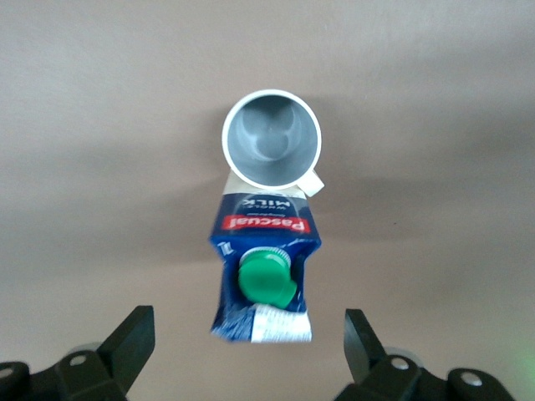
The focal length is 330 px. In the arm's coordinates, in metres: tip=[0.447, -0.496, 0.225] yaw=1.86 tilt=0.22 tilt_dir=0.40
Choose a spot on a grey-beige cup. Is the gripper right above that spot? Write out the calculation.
Grey-beige cup: at (272, 138)
Spot straight below the gripper: (251, 288)
Offset right in the image ≈ 0.021 m
Offset up in the image ≈ 0.069 m
Image right, in the arm's axes = (cos(yaw), sin(yaw)) = (cos(1.86), sin(1.86)) = (-0.285, 0.958)
Image up, in the arm's axes = (-sin(yaw), cos(yaw)) = (-0.958, -0.285)
Move = offset right × image right + offset up × image up = 0.021 × (-0.285, 0.958) + 0.069 × (-0.958, -0.285) = (-0.072, 0.000) m
Goal = tip + move = (0.447, -0.496) + (-0.072, 0.000) = (0.375, -0.496) m
Length of the move = √((-0.072)² + 0.000²) = 0.072 m
Lined up (within 0.02 m)? 0.072 ≥ 0.02, so no
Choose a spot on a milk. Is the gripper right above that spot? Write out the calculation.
Milk: at (263, 267)
Spot straight below the gripper: (251, 288)
Offset right in the image ≈ 0.008 m
Offset up in the image ≈ 0.011 m
Image right, in the arm's axes = (cos(yaw), sin(yaw)) = (cos(1.86), sin(1.86)) = (-0.285, 0.958)
Image up, in the arm's axes = (-sin(yaw), cos(yaw)) = (-0.958, -0.285)
Move = offset right × image right + offset up × image up = 0.008 × (-0.285, 0.958) + 0.011 × (-0.958, -0.285) = (-0.013, 0.005) m
Goal = tip + move = (0.447, -0.496) + (-0.013, 0.005) = (0.434, -0.491) m
Length of the move = √((-0.013)² + 0.005²) = 0.014 m
Lined up (within 0.02 m)? 0.014 < 0.02, so yes
